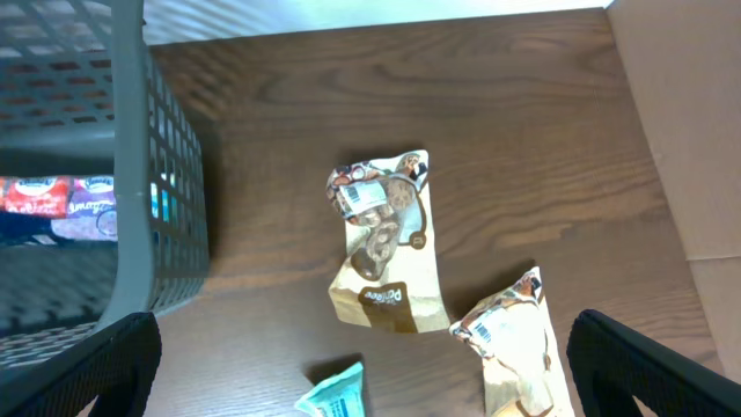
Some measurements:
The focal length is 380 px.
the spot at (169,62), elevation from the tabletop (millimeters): 0
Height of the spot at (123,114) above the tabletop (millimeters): 277
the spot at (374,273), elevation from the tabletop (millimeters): 36
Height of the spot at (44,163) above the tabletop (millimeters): 21
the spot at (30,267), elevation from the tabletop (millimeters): 28
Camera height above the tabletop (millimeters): 487
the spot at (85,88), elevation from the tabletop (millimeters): 105
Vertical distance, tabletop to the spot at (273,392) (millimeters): 0
